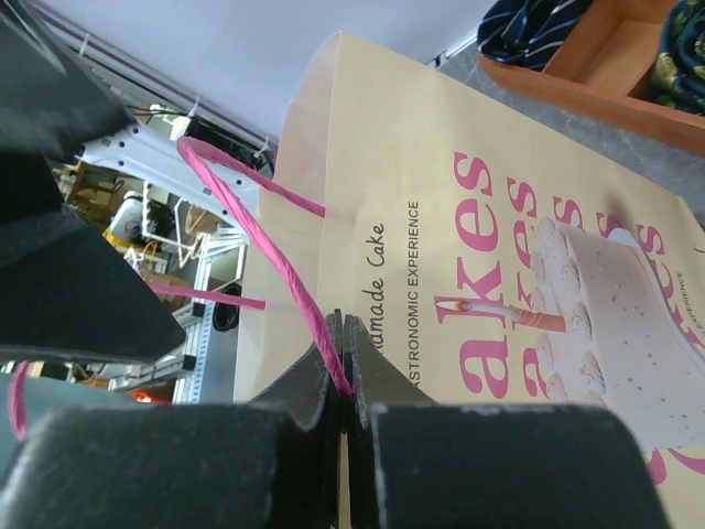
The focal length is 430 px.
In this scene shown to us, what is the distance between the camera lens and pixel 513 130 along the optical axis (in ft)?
0.731

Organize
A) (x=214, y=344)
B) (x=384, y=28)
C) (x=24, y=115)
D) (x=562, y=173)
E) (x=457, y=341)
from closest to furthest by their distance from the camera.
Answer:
(x=24, y=115)
(x=457, y=341)
(x=562, y=173)
(x=384, y=28)
(x=214, y=344)

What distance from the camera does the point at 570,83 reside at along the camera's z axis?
1.175 feet

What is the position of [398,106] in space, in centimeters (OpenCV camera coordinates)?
(2.1, -7.2, 19.4)

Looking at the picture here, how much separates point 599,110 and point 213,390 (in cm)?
69.5

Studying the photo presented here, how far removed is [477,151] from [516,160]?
0.026 meters

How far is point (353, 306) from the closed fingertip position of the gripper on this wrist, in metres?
0.007

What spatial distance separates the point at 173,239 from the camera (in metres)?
3.727

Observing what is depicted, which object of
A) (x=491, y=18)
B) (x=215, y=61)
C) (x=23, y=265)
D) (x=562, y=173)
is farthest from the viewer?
(x=215, y=61)

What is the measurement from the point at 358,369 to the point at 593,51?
428 millimetres

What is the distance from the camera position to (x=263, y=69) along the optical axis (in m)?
0.691

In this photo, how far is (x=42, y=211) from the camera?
0.150 meters

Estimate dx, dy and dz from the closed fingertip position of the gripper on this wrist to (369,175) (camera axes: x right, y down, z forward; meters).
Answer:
(0.010, -0.057, 0.027)

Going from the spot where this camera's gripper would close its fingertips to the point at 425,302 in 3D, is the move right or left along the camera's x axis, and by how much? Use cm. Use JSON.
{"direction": "right", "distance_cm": 3.0}

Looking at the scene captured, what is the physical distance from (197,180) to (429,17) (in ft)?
1.300

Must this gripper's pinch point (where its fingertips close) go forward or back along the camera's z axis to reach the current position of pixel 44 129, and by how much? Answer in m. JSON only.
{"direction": "back", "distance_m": 0.080}

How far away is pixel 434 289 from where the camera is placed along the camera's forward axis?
0.546ft

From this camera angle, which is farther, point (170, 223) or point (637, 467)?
point (170, 223)

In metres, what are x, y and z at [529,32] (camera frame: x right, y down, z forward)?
(0.164, -0.213, 0.391)

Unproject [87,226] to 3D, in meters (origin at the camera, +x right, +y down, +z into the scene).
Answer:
(-0.091, -0.014, 0.148)

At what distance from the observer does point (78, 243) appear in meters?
0.141

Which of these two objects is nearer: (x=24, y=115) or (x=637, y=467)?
(x=637, y=467)

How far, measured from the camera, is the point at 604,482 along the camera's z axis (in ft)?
0.101

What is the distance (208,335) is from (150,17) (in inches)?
21.21

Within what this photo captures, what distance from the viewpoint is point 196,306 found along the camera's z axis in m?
0.877

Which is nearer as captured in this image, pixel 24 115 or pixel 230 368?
pixel 24 115

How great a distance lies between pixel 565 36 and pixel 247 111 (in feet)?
1.828
